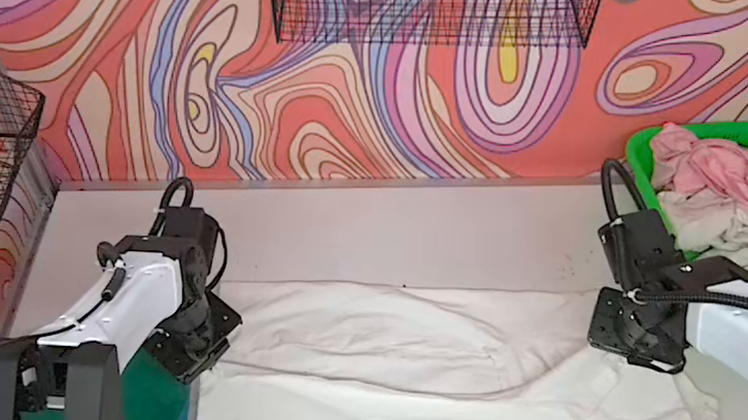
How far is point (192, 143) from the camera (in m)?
1.222
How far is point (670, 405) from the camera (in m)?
0.950
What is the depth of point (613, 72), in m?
1.143
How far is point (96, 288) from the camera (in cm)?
62.9
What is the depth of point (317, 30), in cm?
108.0
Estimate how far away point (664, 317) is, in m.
0.673
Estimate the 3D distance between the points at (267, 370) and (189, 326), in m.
0.199
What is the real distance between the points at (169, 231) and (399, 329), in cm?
37.3
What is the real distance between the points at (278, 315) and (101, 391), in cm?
55.7
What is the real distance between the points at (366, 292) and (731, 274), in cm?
53.5
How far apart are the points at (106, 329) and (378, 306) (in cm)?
54.3
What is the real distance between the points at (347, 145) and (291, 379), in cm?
43.6
